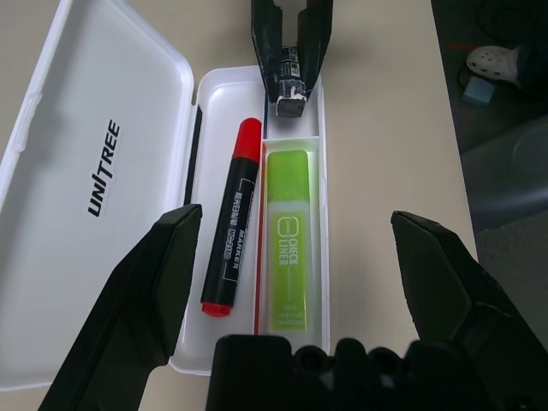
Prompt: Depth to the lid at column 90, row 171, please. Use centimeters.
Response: About 17.0 cm from the camera.

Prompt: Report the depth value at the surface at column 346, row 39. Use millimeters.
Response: 254 mm or so.

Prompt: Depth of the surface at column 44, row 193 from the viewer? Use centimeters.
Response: The surface at column 44, row 193 sits about 14.9 cm away.

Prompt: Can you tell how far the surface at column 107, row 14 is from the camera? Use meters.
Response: Maybe 0.190 m.

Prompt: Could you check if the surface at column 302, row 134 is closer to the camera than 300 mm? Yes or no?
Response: Yes

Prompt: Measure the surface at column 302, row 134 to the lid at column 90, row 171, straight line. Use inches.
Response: It comes to 5.1 in.

